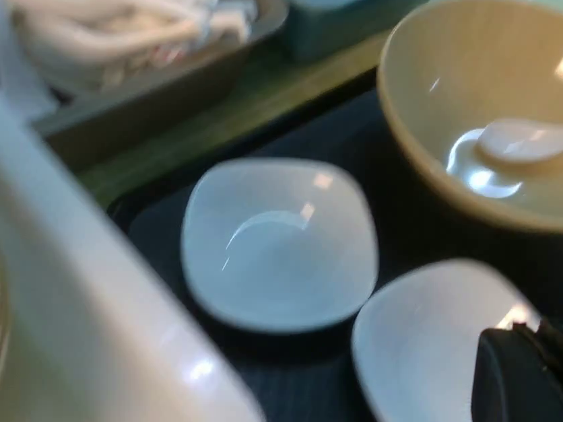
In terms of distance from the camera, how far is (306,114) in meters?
0.501

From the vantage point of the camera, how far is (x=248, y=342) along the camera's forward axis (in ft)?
1.262

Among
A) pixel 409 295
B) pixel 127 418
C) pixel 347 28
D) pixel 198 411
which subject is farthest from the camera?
pixel 347 28

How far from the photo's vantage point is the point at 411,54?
1.513ft

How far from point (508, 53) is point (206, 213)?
28.4cm

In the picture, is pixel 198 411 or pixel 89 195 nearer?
pixel 198 411

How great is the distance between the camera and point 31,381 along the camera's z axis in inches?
13.81

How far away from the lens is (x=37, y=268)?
11.26 inches

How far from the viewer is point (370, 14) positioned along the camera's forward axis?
21.17 inches

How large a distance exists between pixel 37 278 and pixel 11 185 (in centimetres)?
5.5

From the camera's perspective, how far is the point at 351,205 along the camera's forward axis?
417 millimetres

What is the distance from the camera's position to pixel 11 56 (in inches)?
16.21

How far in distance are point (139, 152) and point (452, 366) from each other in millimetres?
274

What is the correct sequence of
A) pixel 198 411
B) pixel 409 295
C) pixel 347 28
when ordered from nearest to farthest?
1. pixel 198 411
2. pixel 409 295
3. pixel 347 28

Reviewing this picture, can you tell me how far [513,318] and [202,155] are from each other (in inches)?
9.71

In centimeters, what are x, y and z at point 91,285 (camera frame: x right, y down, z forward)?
(-7.3, 2.9, 23.8)

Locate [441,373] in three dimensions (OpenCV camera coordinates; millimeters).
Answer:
(100, 102, 378)

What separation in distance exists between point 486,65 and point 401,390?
28.0cm

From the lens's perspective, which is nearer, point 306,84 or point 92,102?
point 92,102

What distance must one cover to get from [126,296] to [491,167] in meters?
0.345

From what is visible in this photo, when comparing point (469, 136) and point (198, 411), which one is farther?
point (469, 136)

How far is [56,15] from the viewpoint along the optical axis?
40.2cm

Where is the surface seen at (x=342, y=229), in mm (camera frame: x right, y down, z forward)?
(42, 13, 415)
